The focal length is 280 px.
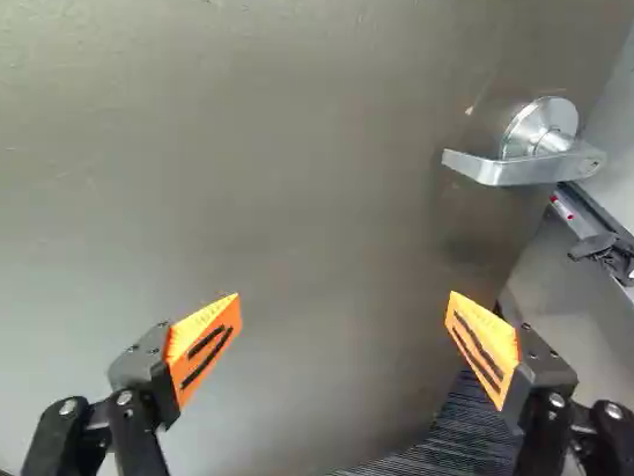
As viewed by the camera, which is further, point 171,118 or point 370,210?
point 370,210

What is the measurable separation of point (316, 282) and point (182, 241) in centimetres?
14.7

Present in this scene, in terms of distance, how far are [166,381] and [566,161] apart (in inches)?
12.03

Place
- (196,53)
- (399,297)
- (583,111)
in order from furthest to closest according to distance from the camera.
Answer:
1. (399,297)
2. (583,111)
3. (196,53)

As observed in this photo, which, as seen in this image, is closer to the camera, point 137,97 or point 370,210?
point 137,97

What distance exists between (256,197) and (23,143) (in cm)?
16.1

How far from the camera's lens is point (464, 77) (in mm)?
216

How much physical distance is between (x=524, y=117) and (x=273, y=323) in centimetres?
35.1

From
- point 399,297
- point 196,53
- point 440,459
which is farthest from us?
point 440,459

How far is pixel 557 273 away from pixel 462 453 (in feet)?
2.363

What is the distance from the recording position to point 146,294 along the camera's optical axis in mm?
300

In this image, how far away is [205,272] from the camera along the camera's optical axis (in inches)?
11.60

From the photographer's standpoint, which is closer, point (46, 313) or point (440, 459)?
point (46, 313)

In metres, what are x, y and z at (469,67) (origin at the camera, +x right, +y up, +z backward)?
(0.122, 0.137, -0.213)

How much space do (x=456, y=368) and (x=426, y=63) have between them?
0.562m

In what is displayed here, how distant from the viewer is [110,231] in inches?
9.92

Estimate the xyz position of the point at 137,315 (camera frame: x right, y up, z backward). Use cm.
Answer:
(-19.5, -8.5, -31.6)

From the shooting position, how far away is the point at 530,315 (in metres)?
1.091

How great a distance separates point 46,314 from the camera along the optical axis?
296 mm

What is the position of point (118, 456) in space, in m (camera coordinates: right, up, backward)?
(-0.062, -0.069, -0.090)

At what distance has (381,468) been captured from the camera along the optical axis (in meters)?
0.810

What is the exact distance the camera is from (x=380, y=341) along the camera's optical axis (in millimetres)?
428

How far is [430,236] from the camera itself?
314 millimetres
